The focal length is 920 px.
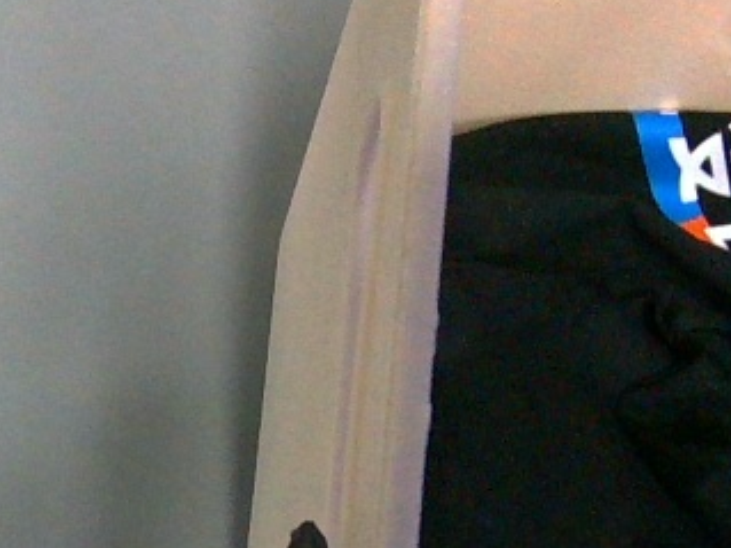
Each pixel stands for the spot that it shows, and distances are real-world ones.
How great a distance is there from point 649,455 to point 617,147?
3.63 inches

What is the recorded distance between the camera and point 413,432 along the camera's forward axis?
7.4cm

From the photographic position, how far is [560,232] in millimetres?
283

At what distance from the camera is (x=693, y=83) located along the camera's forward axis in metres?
0.290

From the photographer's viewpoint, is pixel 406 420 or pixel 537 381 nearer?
pixel 406 420

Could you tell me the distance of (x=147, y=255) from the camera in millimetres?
327

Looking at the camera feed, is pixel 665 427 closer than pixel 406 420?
No

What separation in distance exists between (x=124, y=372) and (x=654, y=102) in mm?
189

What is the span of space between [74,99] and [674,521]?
0.251 meters

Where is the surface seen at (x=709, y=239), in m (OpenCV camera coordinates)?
(0.100, -0.009, 0.288)

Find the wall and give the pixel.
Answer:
(388,280)

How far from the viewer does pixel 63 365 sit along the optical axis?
0.309 meters

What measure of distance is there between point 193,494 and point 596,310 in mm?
140

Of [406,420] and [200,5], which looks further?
[200,5]

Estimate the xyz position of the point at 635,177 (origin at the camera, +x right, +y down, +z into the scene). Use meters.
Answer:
(0.079, -0.028, 0.291)

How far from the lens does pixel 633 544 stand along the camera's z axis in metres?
0.254

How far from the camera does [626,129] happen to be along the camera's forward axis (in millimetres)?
294

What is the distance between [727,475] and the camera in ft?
0.849
